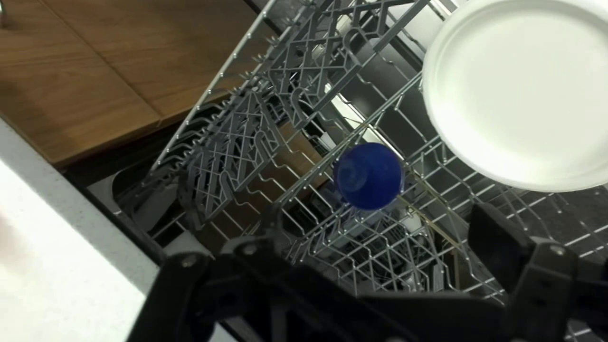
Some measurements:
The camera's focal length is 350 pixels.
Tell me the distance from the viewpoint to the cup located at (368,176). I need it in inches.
16.0 inches.

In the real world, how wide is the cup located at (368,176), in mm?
79 millimeters.

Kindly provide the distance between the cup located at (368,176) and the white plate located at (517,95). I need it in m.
0.169 meters.

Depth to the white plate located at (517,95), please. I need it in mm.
298 millimeters.

